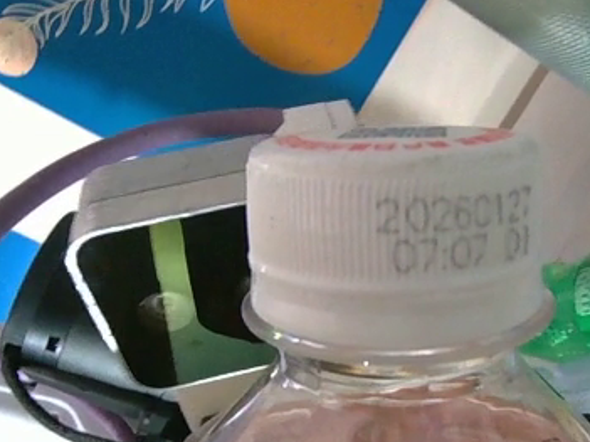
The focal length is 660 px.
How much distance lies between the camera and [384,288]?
0.221ft

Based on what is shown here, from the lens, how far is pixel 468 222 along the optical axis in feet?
0.217

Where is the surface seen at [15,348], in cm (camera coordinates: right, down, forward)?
(-8.4, 3.9, 21.1)

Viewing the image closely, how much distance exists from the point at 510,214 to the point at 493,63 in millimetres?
663

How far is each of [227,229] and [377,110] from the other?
58.0cm

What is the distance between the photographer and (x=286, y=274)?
7.3 cm

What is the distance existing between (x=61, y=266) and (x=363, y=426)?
15.9cm

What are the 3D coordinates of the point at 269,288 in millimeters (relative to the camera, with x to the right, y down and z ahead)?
(-3, 8, 76)

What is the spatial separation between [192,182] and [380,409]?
0.243 ft

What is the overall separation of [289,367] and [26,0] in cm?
63.6

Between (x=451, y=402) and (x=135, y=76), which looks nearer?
(x=451, y=402)

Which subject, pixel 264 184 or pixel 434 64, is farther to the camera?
pixel 434 64

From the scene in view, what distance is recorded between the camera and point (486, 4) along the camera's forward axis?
0.311 m

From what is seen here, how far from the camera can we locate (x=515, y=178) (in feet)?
0.223

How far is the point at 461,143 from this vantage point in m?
0.067

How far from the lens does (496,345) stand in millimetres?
69

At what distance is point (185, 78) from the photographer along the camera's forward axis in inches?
25.98

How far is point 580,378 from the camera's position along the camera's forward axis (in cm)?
33.2

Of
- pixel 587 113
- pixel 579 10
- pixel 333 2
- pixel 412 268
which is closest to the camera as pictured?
pixel 412 268

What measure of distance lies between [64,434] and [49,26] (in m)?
0.475

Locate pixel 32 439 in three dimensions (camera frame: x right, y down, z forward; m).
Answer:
(-0.107, 0.091, 0.282)

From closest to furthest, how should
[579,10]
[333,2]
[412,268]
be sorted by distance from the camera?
[412,268]
[579,10]
[333,2]

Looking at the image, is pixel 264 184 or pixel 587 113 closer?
pixel 264 184
